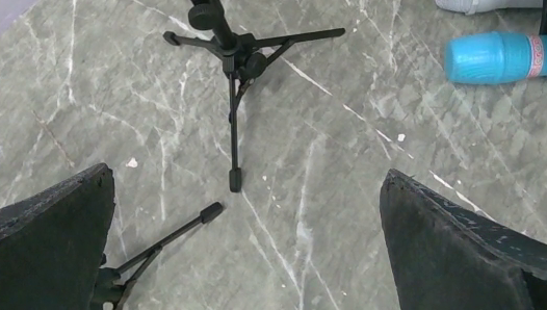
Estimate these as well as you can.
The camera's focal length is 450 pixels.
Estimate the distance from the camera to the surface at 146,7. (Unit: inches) About 20.0 inches
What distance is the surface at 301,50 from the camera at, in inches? About 17.7 inches
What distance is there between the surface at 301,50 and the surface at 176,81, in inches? About 5.3 inches
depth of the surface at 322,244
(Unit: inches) About 15.3 inches
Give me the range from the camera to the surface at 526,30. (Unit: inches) About 16.2 inches
